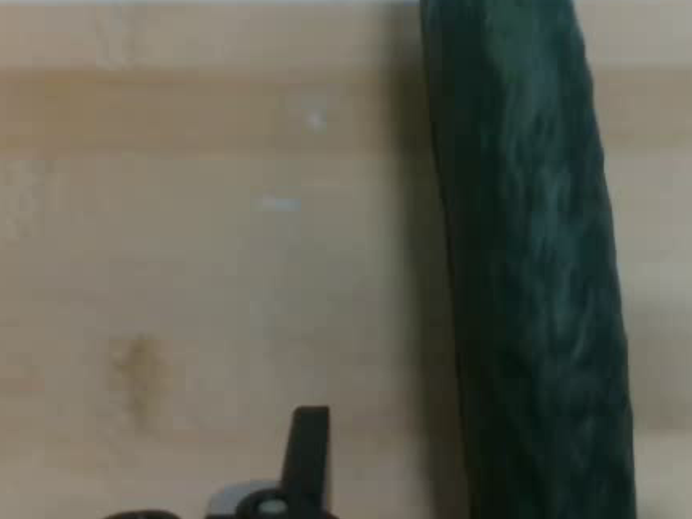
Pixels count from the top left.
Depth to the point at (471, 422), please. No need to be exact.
I'd say 201 millimeters.
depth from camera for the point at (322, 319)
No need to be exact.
It's 239 millimeters away.
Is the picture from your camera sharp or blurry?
Somewhat blurry.
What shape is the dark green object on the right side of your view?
Long and roughly cylindrical.
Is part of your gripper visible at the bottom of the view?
Yes, it is.
